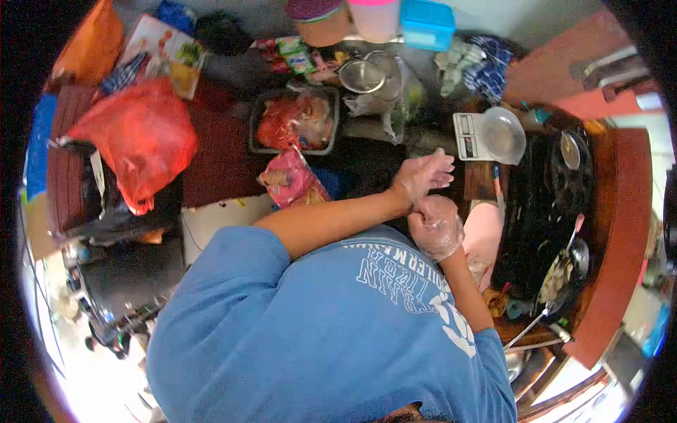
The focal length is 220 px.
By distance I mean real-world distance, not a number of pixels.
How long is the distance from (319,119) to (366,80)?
252 millimetres

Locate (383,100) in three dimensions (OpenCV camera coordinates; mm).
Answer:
(123, -430, 702)

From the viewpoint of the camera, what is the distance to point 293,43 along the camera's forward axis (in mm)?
463

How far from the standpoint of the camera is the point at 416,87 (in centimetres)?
72.1

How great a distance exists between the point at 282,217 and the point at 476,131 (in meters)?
0.607

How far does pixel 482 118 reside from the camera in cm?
53.0

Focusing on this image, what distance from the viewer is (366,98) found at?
28.65 inches

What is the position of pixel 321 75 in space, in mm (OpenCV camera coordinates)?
(-106, -530, 675)

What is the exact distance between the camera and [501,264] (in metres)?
0.614

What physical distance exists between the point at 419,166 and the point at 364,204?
0.119 metres

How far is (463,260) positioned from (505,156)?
43.3 centimetres

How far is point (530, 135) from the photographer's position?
476 millimetres

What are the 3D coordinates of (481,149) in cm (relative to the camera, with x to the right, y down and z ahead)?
(40.9, -21.4, 56.2)

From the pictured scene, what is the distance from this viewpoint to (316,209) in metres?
0.376

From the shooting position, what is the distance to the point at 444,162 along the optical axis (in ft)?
1.258

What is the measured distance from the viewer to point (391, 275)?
294 millimetres

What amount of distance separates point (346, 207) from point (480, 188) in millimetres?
497
